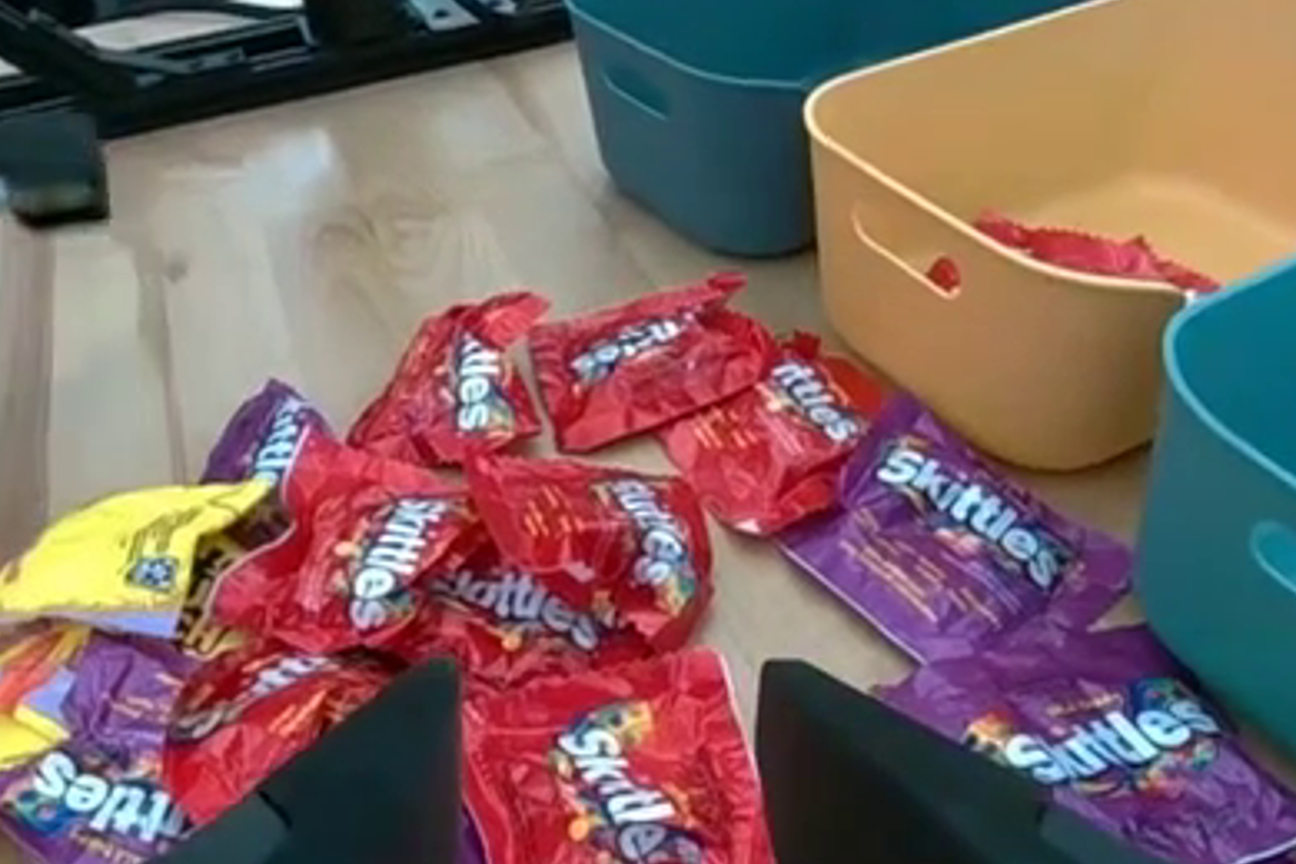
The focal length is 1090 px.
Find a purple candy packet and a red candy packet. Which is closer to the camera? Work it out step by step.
Purple candy packet: at (942, 549), depth ≈ 29.6 cm
Red candy packet: at (609, 762), depth ≈ 24.9 cm
Depths: 24.9 < 29.6
Answer: red candy packet
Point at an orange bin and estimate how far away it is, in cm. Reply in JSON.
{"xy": [1124, 117], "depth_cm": 41.3}
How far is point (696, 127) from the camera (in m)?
0.392
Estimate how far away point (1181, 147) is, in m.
0.416
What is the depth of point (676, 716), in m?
0.260
